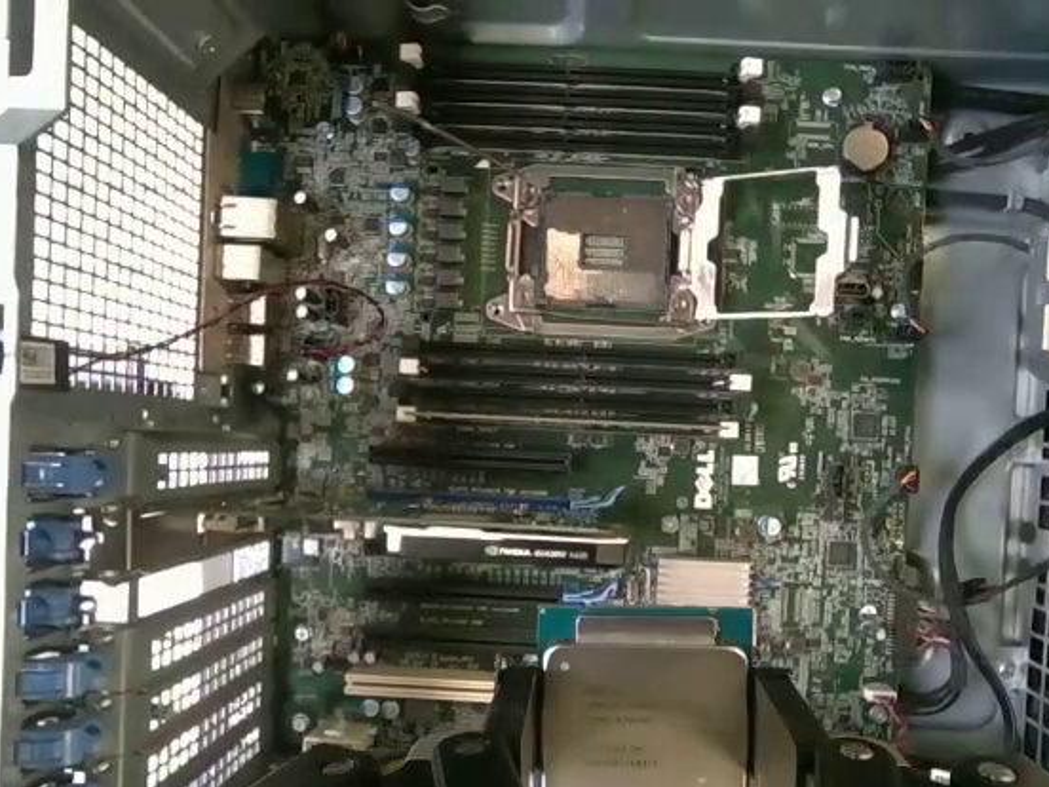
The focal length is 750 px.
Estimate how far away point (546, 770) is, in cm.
15.6
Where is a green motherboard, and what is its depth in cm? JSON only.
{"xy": [629, 362], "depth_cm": 33.6}
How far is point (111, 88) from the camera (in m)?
0.245
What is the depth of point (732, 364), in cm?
33.8
